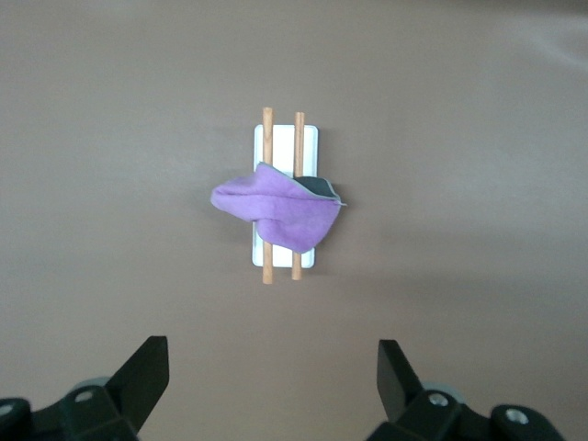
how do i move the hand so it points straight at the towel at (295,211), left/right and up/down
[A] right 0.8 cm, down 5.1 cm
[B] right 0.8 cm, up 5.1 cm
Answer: [B] right 0.8 cm, up 5.1 cm
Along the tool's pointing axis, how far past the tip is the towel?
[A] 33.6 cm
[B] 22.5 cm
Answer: [A] 33.6 cm
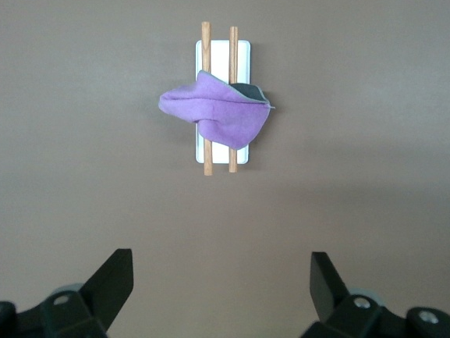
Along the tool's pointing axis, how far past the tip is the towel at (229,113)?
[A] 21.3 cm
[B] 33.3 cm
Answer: [B] 33.3 cm
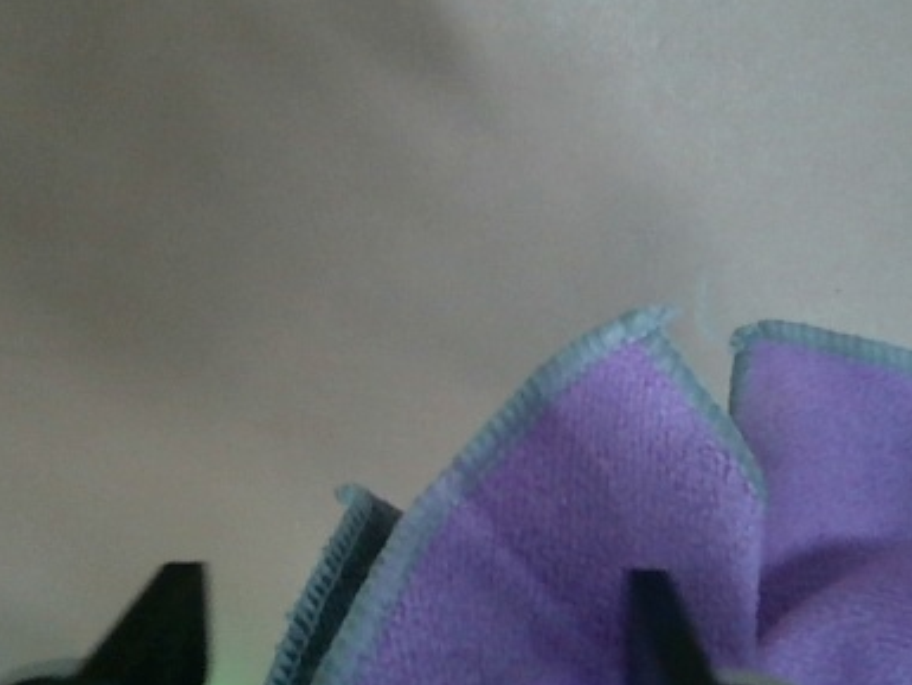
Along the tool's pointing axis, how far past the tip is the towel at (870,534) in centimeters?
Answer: 0.5 cm
